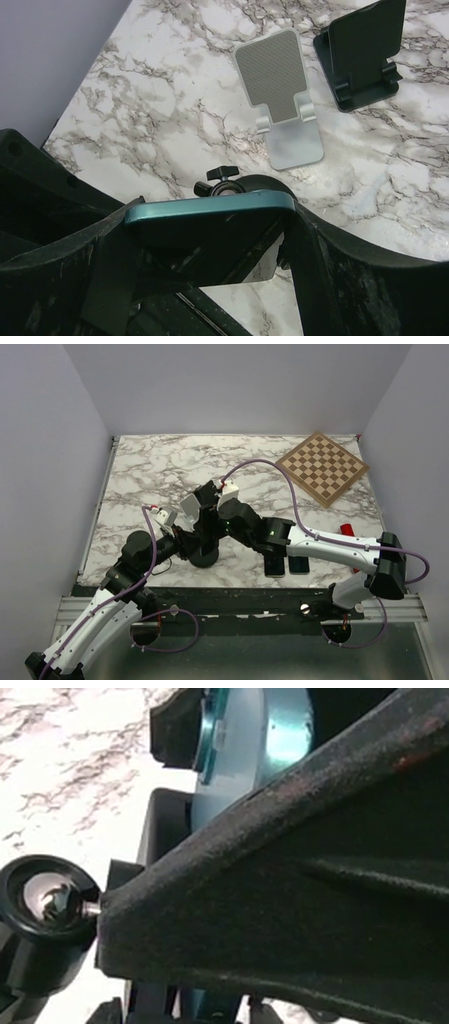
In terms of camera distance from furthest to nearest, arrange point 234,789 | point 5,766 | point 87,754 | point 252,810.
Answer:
point 87,754 > point 5,766 > point 234,789 > point 252,810

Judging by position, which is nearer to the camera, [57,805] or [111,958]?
[111,958]

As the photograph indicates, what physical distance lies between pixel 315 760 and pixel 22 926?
8.8 cm

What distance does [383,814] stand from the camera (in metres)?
0.09

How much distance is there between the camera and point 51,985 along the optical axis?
0.522ft

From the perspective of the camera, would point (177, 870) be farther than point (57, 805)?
No

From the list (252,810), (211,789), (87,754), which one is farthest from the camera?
(87,754)

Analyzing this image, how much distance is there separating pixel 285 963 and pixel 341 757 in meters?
0.03

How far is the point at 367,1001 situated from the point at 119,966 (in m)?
0.04

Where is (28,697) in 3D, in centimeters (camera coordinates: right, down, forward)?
(-12.3, -9.8, 43.0)

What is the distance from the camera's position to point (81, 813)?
0.40m

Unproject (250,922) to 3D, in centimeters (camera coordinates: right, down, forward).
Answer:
(0.4, 1.0, 9.5)

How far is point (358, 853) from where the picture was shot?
89 millimetres

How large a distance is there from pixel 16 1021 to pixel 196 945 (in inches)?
3.57

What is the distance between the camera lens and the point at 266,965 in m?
0.10

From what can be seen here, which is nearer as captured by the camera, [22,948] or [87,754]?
[22,948]

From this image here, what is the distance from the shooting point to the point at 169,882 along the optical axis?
0.305ft

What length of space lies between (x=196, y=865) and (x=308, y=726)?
0.03m

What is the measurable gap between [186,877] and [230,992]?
2.2cm

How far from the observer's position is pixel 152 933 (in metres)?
0.10

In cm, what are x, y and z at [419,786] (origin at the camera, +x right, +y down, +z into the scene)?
(2.4, -0.8, 8.2)

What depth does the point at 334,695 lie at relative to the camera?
0.16 m

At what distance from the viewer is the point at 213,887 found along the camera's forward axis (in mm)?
92
